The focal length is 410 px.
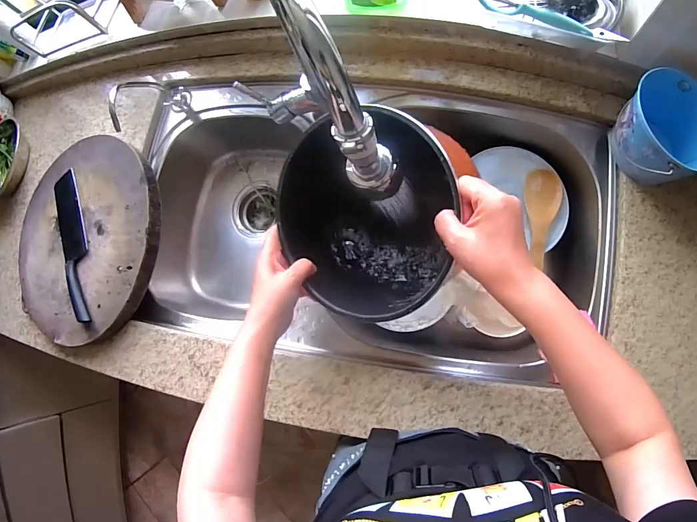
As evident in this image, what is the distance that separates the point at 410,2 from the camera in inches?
20.45

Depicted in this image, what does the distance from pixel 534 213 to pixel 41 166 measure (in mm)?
1010

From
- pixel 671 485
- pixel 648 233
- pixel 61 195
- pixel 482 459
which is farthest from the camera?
pixel 61 195

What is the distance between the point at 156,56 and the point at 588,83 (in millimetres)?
751

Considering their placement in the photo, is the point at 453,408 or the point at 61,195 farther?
the point at 61,195

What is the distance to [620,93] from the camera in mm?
511

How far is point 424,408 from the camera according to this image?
53.0 cm

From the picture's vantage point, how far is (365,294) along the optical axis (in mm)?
526

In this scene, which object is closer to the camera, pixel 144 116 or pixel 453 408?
pixel 453 408

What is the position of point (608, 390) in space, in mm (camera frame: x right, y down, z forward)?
(215, 105, 282)

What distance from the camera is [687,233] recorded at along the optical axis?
1.609 feet

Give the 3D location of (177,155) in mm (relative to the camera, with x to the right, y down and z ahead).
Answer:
(-365, -227, 802)

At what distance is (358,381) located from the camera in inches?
21.47

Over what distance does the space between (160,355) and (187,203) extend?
13.32 inches

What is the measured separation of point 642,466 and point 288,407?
459 mm

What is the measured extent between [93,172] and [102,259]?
165 millimetres

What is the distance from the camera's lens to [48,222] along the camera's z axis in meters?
0.64

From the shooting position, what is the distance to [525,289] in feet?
1.07

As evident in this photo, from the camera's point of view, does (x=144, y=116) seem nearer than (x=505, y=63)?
No

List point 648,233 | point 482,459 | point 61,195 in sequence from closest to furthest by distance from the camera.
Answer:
1. point 482,459
2. point 648,233
3. point 61,195

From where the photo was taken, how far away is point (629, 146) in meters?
0.46

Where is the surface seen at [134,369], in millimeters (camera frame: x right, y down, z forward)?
(-364, 170, 609)

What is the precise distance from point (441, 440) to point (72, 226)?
0.68m
